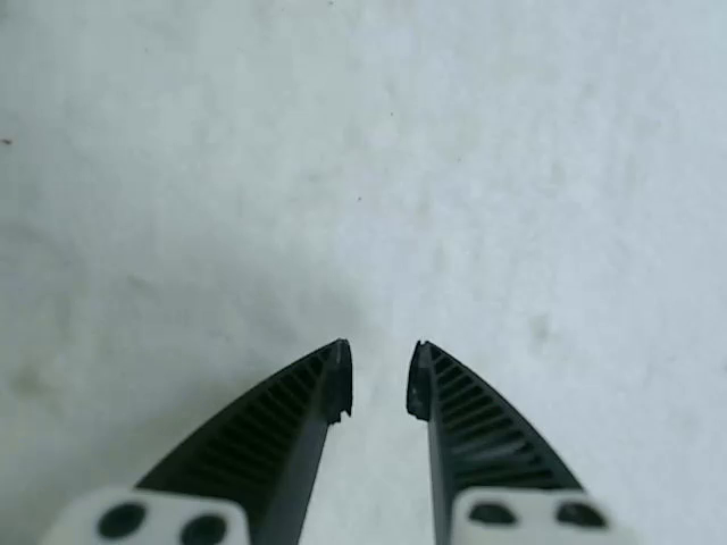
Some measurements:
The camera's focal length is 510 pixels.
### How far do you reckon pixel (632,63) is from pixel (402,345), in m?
0.147 m

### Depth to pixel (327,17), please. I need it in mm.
169 mm

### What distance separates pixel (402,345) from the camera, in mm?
179 mm

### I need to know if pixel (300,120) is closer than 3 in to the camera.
no

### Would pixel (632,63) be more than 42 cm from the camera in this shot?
no

